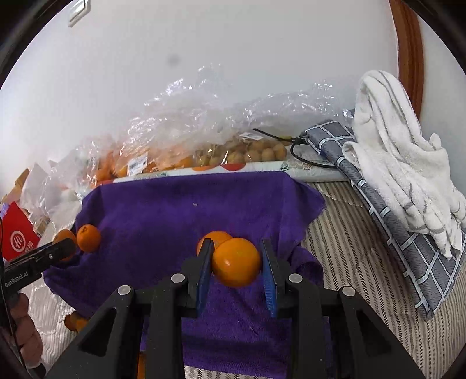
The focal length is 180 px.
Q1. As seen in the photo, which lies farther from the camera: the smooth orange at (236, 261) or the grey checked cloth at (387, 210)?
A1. The grey checked cloth

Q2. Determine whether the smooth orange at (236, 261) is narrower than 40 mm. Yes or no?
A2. Yes

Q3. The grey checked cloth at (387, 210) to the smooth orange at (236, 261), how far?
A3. 163 mm

